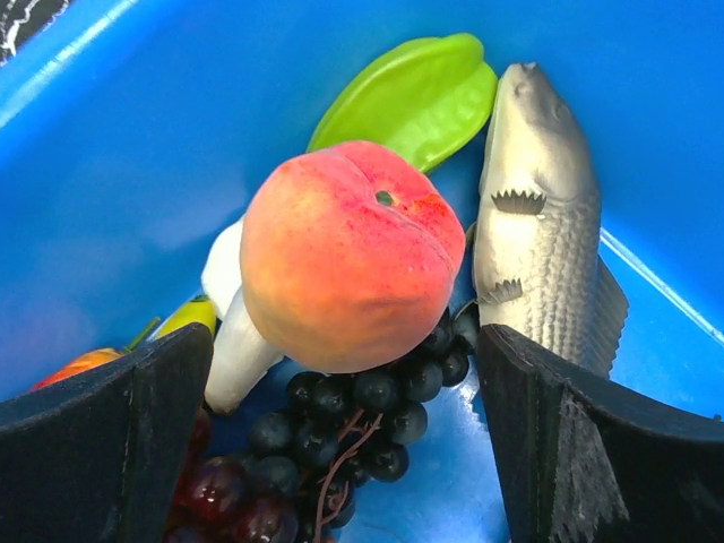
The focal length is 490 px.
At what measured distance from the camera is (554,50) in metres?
0.18

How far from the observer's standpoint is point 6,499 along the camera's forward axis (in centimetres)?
6.3

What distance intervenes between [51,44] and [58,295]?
0.09 m

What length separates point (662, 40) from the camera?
15.2 centimetres

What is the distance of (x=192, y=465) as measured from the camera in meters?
0.17

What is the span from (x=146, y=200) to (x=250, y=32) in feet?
0.22

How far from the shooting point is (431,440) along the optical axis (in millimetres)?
220

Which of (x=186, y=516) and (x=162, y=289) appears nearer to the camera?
(x=186, y=516)

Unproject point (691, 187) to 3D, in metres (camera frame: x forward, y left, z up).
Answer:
(0.185, -0.127, 0.032)

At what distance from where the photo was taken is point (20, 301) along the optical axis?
16.4cm

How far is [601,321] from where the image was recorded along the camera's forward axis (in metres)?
0.22

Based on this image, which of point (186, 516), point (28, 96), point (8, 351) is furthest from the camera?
point (8, 351)

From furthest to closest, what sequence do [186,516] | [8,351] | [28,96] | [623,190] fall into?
[623,190]
[8,351]
[186,516]
[28,96]

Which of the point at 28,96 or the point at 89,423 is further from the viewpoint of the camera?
the point at 28,96

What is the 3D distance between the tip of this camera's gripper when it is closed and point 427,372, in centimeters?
5.8

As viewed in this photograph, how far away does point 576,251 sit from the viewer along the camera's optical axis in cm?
19.6

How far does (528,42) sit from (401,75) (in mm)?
50

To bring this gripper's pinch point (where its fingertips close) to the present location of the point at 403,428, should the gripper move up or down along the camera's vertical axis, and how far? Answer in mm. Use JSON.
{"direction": "down", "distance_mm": 43}

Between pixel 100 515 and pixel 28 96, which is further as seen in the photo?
pixel 28 96

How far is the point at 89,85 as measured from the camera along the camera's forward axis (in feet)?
0.42

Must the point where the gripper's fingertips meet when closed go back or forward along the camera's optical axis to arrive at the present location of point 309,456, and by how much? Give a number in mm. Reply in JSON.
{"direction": "forward", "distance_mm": 36}

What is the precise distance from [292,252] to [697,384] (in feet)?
0.65

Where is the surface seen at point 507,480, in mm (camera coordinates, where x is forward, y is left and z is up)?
(118, -35, -51)

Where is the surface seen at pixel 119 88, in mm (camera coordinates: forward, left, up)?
(134, 66, 50)

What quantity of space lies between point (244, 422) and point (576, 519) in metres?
0.17

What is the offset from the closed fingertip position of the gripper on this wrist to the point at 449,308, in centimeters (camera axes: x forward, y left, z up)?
(7.5, -4.6, 0.2)

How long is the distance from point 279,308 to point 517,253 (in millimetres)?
100
